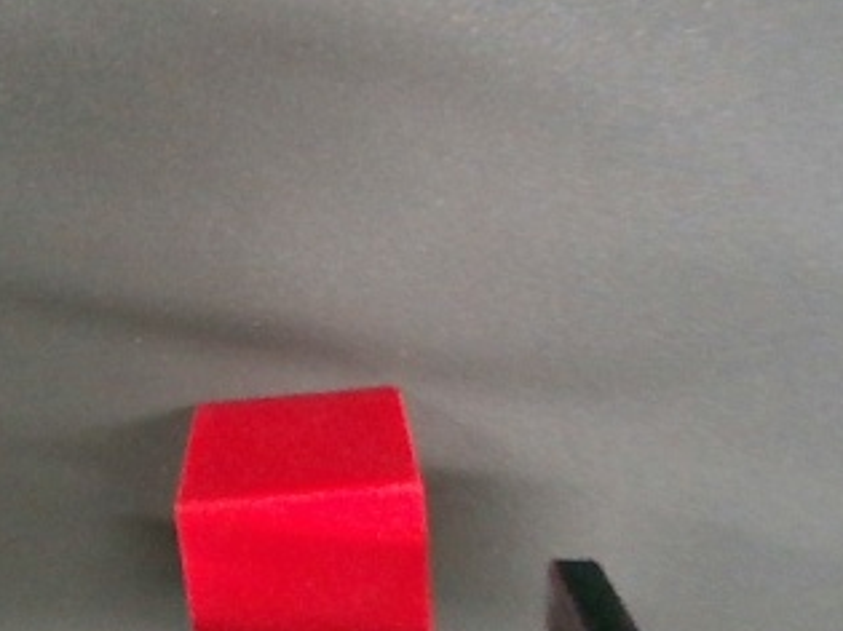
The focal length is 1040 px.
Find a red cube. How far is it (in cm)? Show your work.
Pixel: (303, 493)
Edges: (183, 558), (425, 536)
Apparent size = sqrt((425 - 183)**2 + (558 - 536)**2) = 243 px
Real size ~ 3.4 cm
Depth = focal length * real size / apparent size = 1040 * 3.4 / 243 = 14.6 cm
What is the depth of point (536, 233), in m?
0.175
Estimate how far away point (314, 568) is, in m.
0.147
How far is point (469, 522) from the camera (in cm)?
18.6
